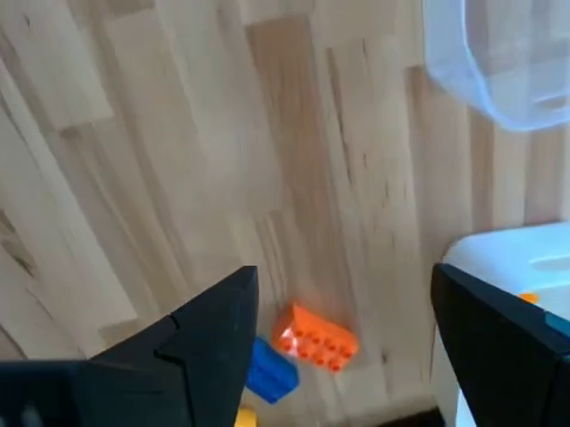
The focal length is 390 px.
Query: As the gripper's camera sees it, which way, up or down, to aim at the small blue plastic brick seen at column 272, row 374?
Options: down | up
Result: down
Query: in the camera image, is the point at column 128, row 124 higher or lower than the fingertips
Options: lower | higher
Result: higher
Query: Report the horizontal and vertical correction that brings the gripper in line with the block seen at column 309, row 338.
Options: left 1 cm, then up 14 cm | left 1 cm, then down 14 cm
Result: left 1 cm, then down 14 cm
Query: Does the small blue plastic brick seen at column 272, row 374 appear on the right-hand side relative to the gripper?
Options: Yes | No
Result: No
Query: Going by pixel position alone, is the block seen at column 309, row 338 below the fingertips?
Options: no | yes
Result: yes
